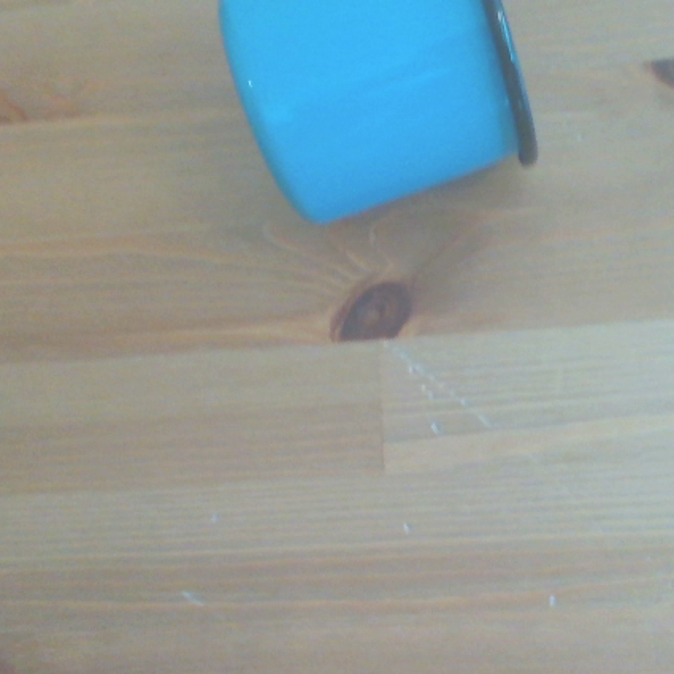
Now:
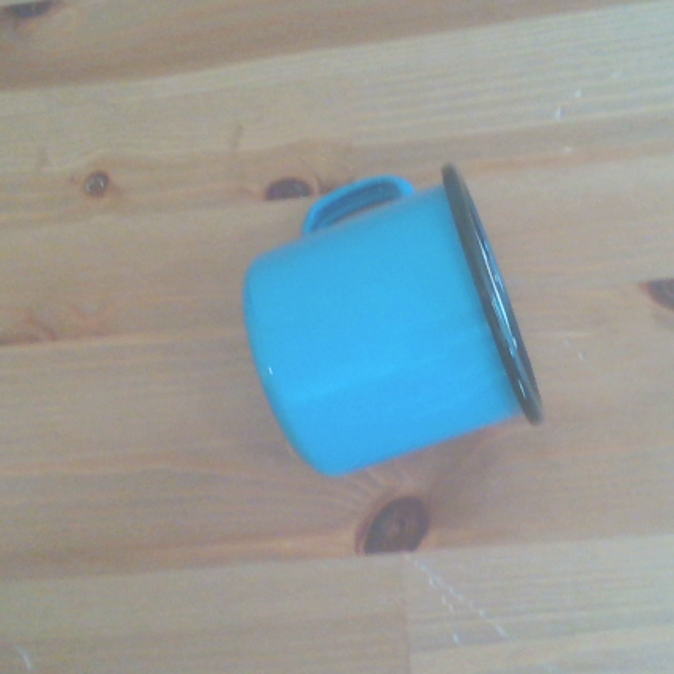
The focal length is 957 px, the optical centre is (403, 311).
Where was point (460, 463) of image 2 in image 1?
[447, 248]
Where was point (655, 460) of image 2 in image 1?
[655, 243]
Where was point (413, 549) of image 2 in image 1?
[392, 336]
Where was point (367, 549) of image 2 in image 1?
[343, 336]
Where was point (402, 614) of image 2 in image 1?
[377, 403]
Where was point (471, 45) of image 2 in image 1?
out of view
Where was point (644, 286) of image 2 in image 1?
[649, 65]
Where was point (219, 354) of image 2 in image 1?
[197, 136]
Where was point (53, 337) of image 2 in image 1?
[24, 117]
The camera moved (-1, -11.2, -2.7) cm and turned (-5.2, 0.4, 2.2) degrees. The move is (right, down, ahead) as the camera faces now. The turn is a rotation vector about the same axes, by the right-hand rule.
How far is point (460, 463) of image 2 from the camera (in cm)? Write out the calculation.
Match in image 1: (447, 248)
Lens distortion: small
With the camera's turn undone = (447, 248) rotated by (5.2, -0.4, -2.2) degrees = (437, 159)
Disparity in y = 159 - 463 = -304 px
Pixels from centre = 159 - 311 = -152 px
Depth = (focal length × move down - pixels from centre × move ahead) / disparity = (957 × (-11.2) - (-152) × (-2.7)) / (-304) = (-10718.4 - 410.4) / (-304) = -11128.8 / (-304) = 36.6 cm
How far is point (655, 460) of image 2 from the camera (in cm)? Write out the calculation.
Match in image 1: (655, 243)
Lens distortion: small
With the camera's turn undone = (655, 243) rotated by (5.2, -0.4, -2.2) degrees = (646, 145)
Disparity in y = 145 - 460 = -315 px
Pixels from centre = 145 - 311 = -166 px
Depth = (focal length × move down - pixels from centre × move ahead) / disparity = (957 × (-11.2) - (-166) × (-2.7)) / (-315) = (-10718.4 - 448.2) / (-315) = -11166.6 / (-315) = 35.4 cm
